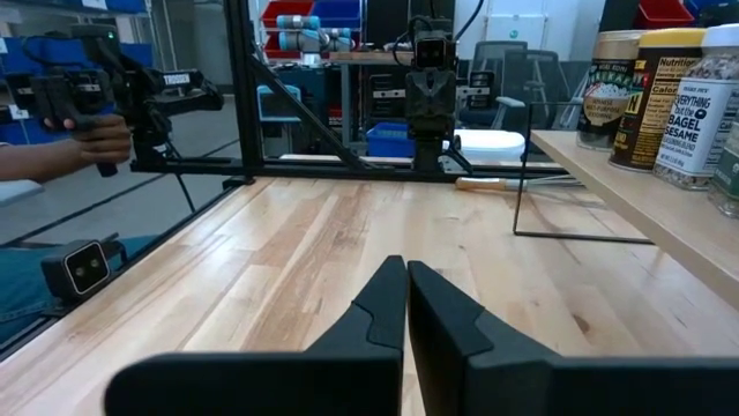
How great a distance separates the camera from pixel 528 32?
380.3 cm

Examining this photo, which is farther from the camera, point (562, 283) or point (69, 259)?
point (562, 283)

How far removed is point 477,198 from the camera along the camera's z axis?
2.166 ft

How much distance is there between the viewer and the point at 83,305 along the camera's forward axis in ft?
1.243

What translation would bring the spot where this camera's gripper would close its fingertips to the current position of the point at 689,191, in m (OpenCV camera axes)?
(0.218, -0.033, 0.156)

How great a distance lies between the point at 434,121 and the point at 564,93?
3384 mm

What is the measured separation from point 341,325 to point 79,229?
111.00 inches

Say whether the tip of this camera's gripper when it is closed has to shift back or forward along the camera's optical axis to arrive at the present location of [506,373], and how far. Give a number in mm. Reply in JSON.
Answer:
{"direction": "back", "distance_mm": 63}

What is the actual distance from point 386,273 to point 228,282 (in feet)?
1.215

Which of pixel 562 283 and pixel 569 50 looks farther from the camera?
pixel 569 50

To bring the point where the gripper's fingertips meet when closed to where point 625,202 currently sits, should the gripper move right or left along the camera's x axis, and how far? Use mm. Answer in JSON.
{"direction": "right", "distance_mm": 160}

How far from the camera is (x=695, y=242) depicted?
0.192 meters

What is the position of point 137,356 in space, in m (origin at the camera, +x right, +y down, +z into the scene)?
(-0.198, 0.123, 0.316)

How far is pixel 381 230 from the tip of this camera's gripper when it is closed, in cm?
43.5

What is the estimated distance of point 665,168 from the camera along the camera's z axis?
0.283m

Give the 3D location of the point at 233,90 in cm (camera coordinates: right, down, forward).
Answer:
(-26.2, -23.1, 71.5)

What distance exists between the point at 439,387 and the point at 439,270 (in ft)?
1.241

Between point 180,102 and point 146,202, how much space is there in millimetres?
2253

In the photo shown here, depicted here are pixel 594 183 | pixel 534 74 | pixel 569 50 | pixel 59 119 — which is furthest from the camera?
pixel 569 50

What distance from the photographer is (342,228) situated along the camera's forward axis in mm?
552

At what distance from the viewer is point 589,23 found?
144.69 inches

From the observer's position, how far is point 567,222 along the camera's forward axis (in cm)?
56.8

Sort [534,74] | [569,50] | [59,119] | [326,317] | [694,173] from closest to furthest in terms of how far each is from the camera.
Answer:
[694,173], [326,317], [59,119], [534,74], [569,50]

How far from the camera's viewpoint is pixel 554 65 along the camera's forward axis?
134.77 inches

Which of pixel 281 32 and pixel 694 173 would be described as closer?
pixel 694 173

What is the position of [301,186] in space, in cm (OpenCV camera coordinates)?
(-13.2, -4.8, 72.3)

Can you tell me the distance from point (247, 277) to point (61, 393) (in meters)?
0.186
